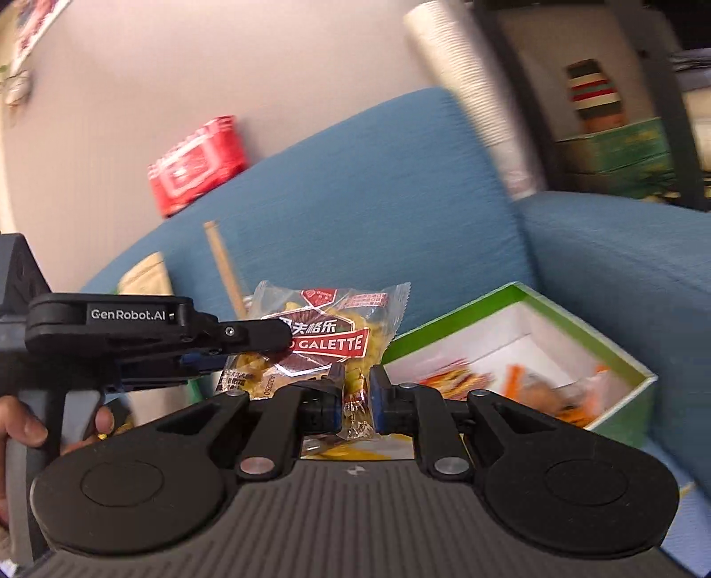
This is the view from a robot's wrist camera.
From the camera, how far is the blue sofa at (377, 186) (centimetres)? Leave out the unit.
35.9
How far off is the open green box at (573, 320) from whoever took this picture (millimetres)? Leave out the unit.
223
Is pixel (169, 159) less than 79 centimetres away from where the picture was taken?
Yes
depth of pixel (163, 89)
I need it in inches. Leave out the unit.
16.7
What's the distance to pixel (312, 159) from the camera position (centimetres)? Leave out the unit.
38.0
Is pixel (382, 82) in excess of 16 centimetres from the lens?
Yes
